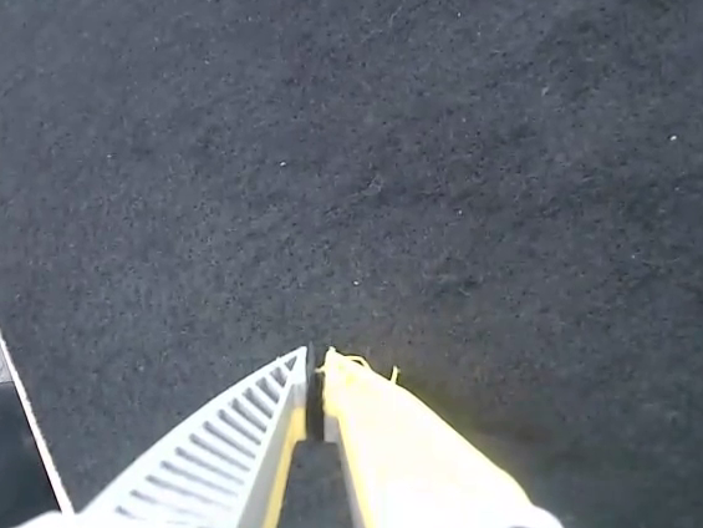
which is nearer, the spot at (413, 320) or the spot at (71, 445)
The spot at (413, 320)
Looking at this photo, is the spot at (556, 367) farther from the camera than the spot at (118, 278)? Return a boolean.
False
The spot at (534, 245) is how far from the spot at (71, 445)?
0.186 m
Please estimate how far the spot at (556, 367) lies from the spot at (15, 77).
0.255 m
